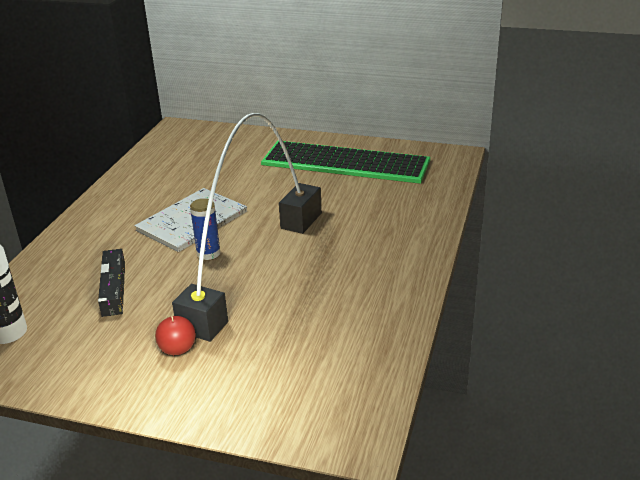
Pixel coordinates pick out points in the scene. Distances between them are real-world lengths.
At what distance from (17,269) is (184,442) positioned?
2.247ft

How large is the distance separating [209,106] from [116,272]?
841mm

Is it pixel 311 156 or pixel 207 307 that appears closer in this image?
pixel 207 307

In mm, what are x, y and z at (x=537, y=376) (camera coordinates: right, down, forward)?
(750, 471, 2751)

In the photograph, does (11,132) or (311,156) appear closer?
(311,156)

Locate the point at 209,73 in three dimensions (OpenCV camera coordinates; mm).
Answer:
(-320, -482, 2309)

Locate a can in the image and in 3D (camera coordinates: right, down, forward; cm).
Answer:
[198, 225], at (-26.2, -3.1, 171.9)

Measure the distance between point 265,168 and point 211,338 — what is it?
0.707m

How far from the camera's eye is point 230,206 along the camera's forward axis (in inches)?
76.33

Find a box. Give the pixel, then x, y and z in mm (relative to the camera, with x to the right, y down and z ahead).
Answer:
(112, 283), at (-427, 90, 1642)

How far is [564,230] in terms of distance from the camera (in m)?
3.516

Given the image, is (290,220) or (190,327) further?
(290,220)

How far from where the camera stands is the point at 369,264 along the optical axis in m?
1.738

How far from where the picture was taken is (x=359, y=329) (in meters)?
1.555

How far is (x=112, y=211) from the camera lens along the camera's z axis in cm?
196.7

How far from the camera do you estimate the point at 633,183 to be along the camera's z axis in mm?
3841

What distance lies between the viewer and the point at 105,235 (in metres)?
1.875

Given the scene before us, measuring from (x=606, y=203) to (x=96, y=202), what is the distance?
8.316 ft

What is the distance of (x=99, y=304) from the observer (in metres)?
1.598
